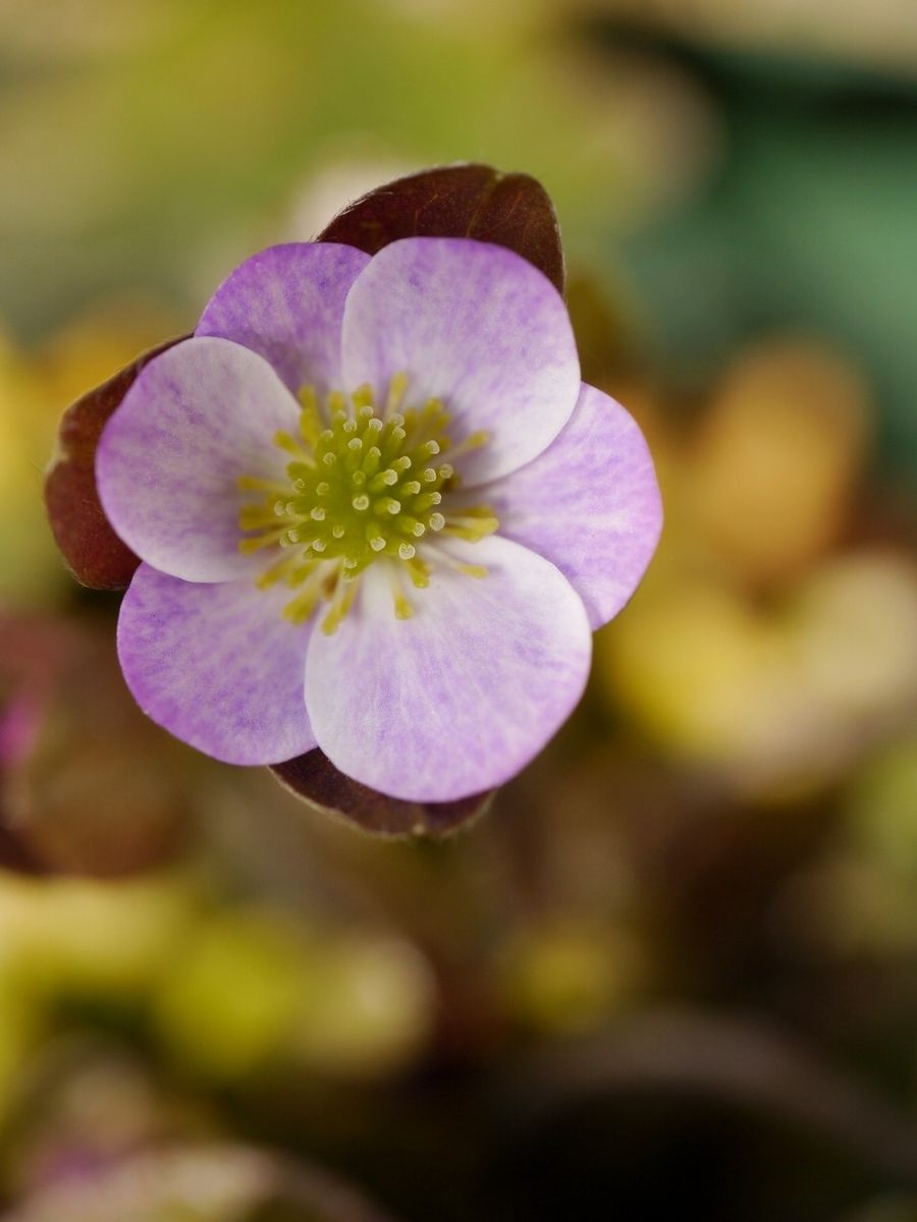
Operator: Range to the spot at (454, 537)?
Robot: 9.0cm.
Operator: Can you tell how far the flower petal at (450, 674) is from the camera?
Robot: 8.6cm.
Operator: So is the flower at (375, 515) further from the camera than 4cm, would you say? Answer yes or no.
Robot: Yes.
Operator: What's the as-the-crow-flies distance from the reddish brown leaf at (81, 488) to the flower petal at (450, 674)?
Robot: 1.8cm.
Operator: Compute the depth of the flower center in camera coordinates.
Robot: 8.8cm.
